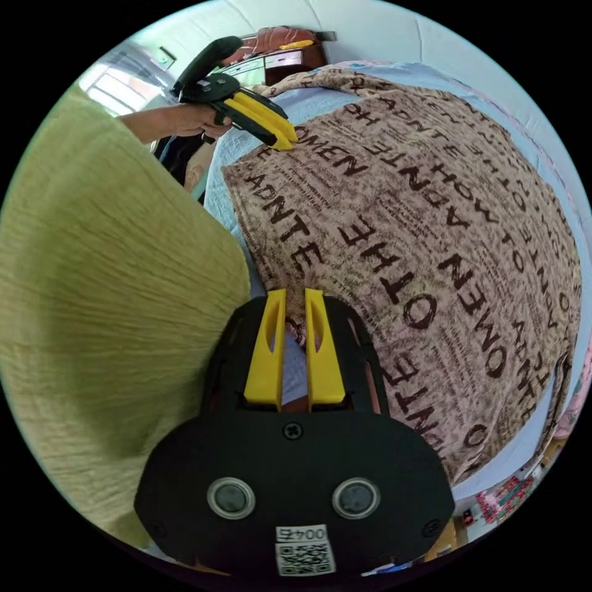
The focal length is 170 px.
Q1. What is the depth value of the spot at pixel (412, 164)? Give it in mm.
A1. I'd estimate 153mm.

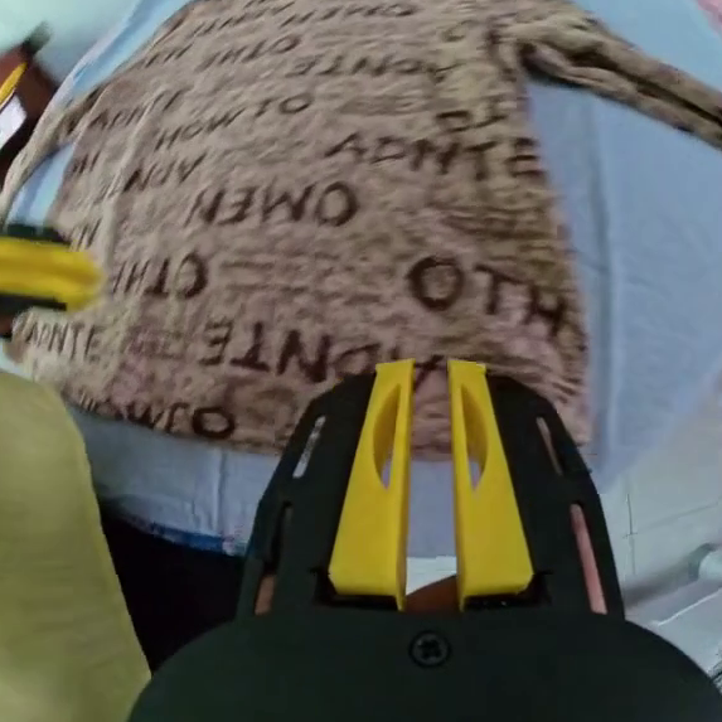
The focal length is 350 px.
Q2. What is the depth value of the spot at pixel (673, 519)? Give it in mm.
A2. I'd estimate 801mm.

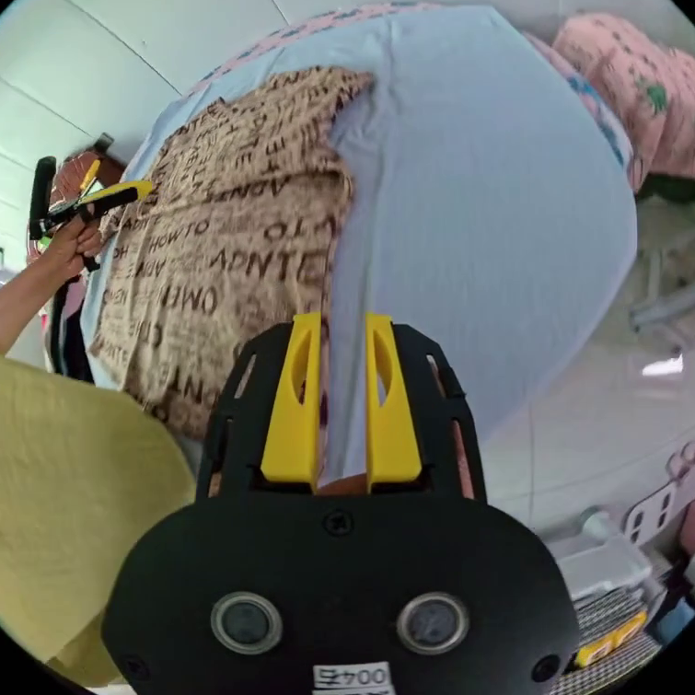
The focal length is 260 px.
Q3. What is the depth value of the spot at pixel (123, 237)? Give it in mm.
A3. I'd estimate 419mm.

